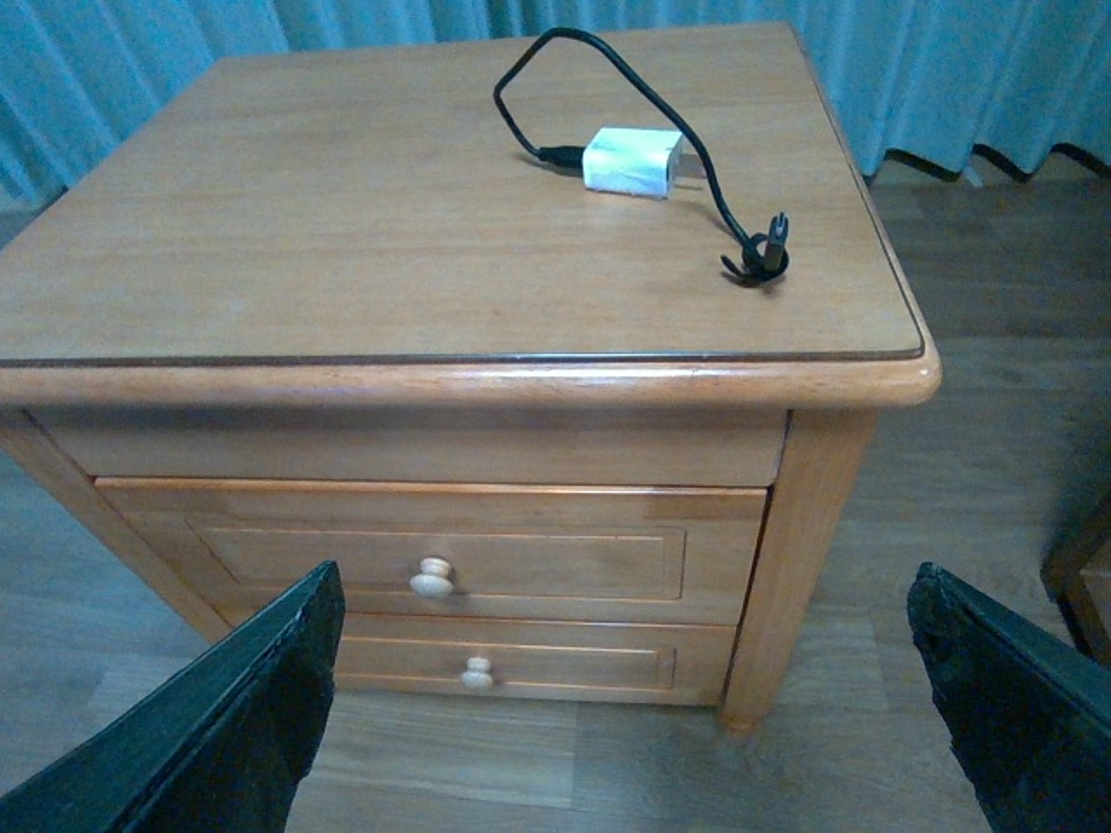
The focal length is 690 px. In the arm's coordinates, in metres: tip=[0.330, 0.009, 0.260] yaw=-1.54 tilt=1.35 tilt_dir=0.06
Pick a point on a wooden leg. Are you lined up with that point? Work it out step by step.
Wooden leg: pixel (827, 441)
Spot straight below the gripper: (633, 810)
Offset right in the picture ≈ 0.098 m
Offset up in the picture ≈ 0.163 m
Picture right, in the arm's axes = (cos(yaw), sin(yaw)) = (cos(-1.54), sin(-1.54)) = (0.031, -1.000)
Picture up, in the arm's axes = (-sin(yaw), cos(yaw)) = (1.000, 0.031)
Move = offset right × picture right + offset up × picture up = 0.098 × (0.031, -1.000) + 0.163 × (1.000, 0.031) = (0.166, -0.093) m
New position = tip + move = (0.330, 0.009) + (0.166, -0.093) = (0.496, -0.084) m
Length of the move = √(0.166² + (-0.093)²) = 0.190 m
Lined up (within 0.02 m)? 0.190 ≥ 0.02, so no
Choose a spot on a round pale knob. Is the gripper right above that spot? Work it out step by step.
Round pale knob: pixel (429, 585)
Spot straight below the gripper: (633, 810)
Offset right in the picture ≈ -0.109 m
Offset up in the picture ≈ 0.169 m
Picture right, in the arm's axes = (cos(yaw), sin(yaw)) = (cos(-1.54), sin(-1.54)) = (0.031, -1.000)
Picture up, in the arm's axes = (-sin(yaw), cos(yaw)) = (1.000, 0.031)
Move = offset right × picture right + offset up × picture up = -0.109 × (0.031, -1.000) + 0.169 × (1.000, 0.031) = (0.166, 0.114) m
New position = tip + move = (0.330, 0.009) + (0.166, 0.114) = (0.496, 0.123) m
Length of the move = √(0.166² + 0.114²) = 0.201 m
Lined up (within 0.02 m)? 0.201 ≥ 0.02, so no
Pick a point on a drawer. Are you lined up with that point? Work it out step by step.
Drawer: pixel (611, 554)
Spot straight below the gripper: (633, 810)
Offset right in the picture ≈ -0.004 m
Offset up in the picture ≈ 0.178 m
Picture right, in the arm's axes = (cos(yaw), sin(yaw)) = (cos(-1.54), sin(-1.54)) = (0.031, -1.000)
Picture up, in the arm's axes = (-sin(yaw), cos(yaw)) = (1.000, 0.031)
Move = offset right × picture right + offset up × picture up = -0.004 × (0.031, -1.000) + 0.178 × (1.000, 0.031) = (0.178, 0.010) m
New position = tip + move = (0.330, 0.009) + (0.178, 0.010) = (0.508, 0.019) m
Length of the move = √(0.178² + 0.010²) = 0.178 m
Lined up (within 0.02 m)? 0.178 ≥ 0.02, so no
